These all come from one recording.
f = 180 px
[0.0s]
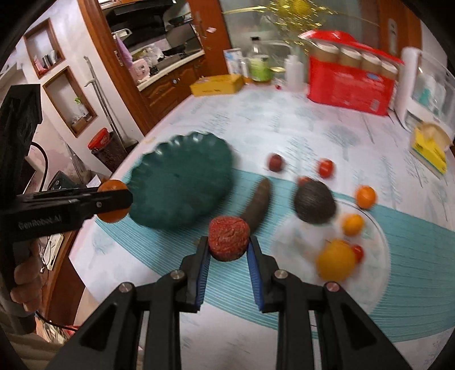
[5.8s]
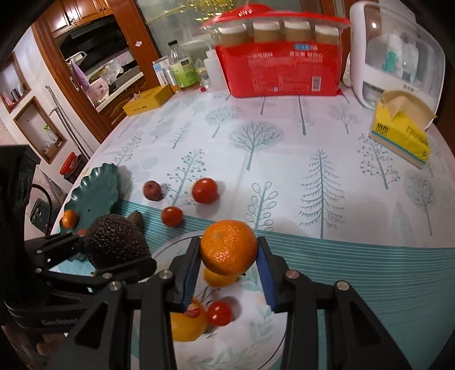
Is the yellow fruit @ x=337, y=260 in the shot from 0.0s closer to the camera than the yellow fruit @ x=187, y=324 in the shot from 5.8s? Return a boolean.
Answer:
False
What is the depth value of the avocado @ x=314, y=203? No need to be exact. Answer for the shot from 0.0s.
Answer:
8 inches
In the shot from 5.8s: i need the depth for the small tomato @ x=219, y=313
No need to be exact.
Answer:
5 inches
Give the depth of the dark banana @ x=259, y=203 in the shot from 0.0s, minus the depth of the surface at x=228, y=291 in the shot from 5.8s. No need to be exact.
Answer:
3 inches
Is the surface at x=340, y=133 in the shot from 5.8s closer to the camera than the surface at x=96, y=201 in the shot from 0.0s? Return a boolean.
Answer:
False
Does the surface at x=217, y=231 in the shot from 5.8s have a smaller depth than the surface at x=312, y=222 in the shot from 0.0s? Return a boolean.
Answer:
True
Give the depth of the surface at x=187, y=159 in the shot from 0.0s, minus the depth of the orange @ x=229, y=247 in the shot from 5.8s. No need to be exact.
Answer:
10 inches
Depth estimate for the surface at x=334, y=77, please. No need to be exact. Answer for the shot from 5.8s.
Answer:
11 inches
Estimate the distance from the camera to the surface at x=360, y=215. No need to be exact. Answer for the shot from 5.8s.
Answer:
7 inches
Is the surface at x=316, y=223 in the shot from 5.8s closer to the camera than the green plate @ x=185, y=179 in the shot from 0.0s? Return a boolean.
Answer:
True
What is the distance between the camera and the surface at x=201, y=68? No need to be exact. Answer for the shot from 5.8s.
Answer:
17 inches
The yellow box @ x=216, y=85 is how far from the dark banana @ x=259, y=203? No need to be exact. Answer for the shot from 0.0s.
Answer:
19 inches
